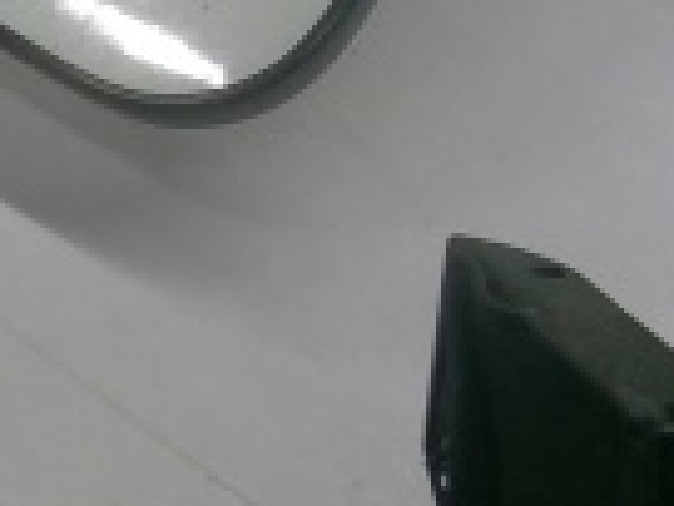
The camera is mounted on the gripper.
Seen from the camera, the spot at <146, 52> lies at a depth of 17.3 centimeters.
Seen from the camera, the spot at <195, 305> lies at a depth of 18.7 centimeters.
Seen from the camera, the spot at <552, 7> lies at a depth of 27.8 centimeters.
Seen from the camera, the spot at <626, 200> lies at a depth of 23.3 centimeters.
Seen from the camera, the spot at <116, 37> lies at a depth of 17.4 centimeters.
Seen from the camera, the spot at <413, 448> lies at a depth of 17.8 centimeters.
